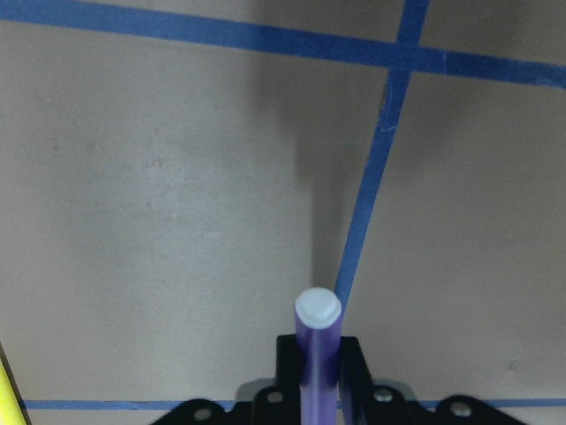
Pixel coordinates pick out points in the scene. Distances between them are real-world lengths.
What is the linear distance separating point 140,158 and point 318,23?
0.322 feet

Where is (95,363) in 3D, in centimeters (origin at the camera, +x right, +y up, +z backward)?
(-11.8, -9.3, -25.4)

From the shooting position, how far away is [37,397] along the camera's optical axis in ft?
0.872

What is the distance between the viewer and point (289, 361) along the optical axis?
13.4 cm

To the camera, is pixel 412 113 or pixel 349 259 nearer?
pixel 412 113

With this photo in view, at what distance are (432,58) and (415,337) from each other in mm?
176

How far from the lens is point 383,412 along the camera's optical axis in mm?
107

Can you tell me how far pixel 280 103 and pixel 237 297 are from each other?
115mm

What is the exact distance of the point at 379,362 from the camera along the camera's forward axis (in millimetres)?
279

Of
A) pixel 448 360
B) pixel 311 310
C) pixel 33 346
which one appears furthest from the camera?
pixel 448 360

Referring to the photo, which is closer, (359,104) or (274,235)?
(359,104)

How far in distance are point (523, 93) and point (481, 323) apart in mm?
151

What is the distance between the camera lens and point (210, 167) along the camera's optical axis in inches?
7.66

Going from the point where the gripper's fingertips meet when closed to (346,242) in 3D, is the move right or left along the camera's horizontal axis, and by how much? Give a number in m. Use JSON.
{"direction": "right", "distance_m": 0.021}

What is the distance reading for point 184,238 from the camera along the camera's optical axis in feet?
0.700

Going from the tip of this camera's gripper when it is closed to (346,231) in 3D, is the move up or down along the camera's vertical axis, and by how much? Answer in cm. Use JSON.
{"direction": "up", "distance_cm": 4.8}

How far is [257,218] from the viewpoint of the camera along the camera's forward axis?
0.211 metres

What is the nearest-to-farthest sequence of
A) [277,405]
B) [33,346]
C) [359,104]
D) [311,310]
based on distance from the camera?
1. [277,405]
2. [311,310]
3. [359,104]
4. [33,346]

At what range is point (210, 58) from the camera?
170mm

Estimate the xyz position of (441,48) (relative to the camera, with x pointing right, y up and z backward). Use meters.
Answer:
(0.067, 0.071, -0.176)

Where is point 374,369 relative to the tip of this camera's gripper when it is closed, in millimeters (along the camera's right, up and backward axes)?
(49, -50, -123)

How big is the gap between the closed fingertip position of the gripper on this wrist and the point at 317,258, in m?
0.076

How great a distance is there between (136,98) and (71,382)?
193 millimetres

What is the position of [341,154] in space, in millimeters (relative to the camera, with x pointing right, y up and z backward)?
(27, 29, -197)

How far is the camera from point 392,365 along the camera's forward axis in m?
0.282

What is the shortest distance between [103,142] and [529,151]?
206mm

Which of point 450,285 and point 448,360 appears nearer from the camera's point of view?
point 450,285
